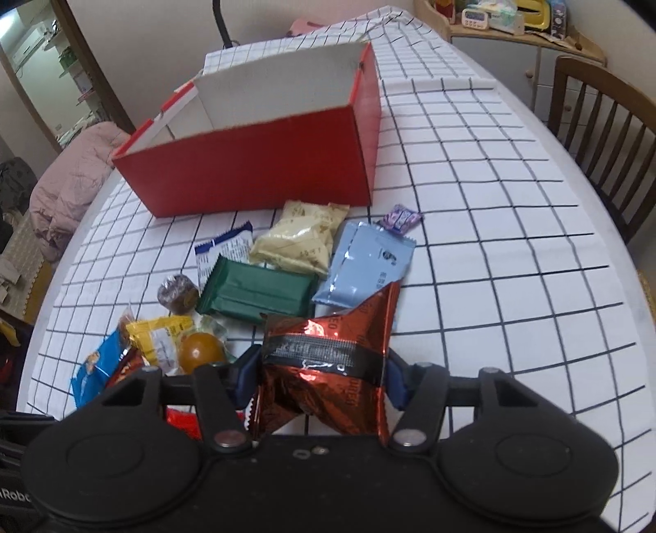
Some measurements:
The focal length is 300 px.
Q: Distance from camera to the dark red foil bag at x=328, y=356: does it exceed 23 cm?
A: No
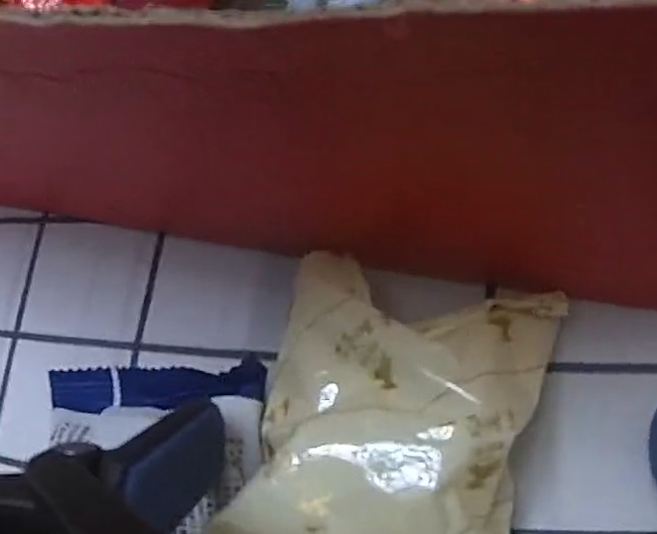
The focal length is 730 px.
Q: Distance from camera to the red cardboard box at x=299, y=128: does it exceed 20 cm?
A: No
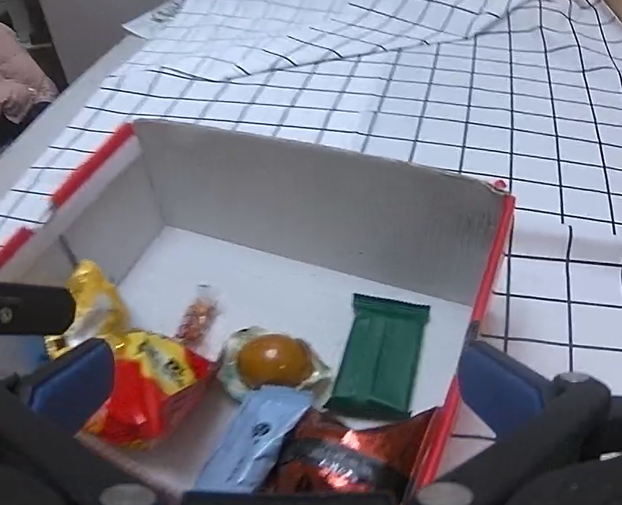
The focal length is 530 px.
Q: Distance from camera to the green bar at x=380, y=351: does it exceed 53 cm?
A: No
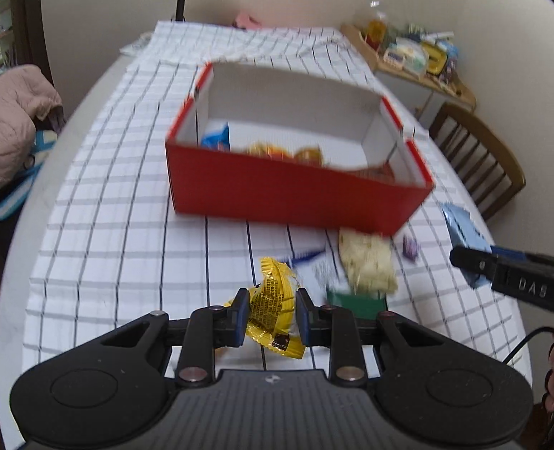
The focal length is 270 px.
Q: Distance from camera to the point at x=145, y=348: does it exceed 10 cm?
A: No
